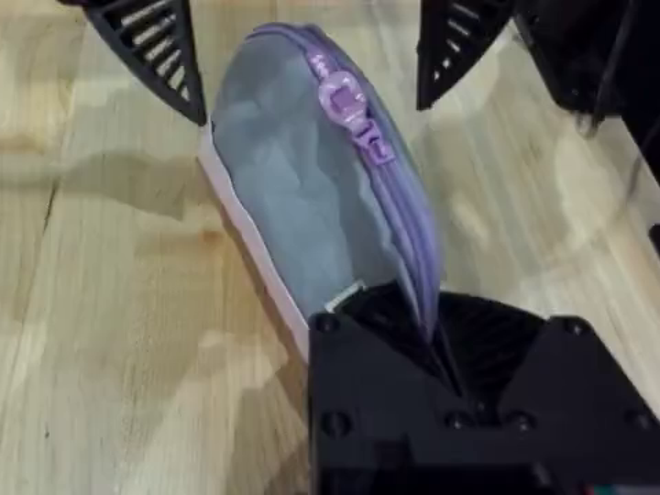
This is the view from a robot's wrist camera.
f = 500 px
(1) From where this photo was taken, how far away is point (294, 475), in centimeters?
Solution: 22.7
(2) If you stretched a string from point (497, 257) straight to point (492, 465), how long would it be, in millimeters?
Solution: 247
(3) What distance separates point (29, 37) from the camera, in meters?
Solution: 0.317
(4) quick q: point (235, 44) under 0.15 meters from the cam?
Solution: no
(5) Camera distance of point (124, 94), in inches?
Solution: 12.4
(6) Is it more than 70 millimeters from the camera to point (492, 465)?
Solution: yes
